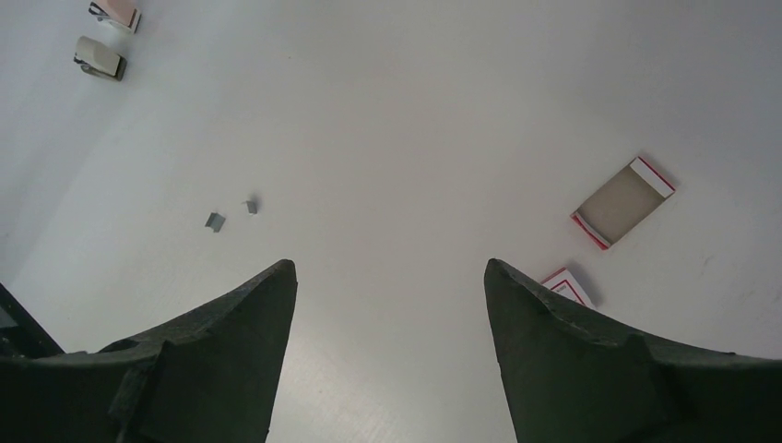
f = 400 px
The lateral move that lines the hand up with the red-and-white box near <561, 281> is 13.2 cm right.
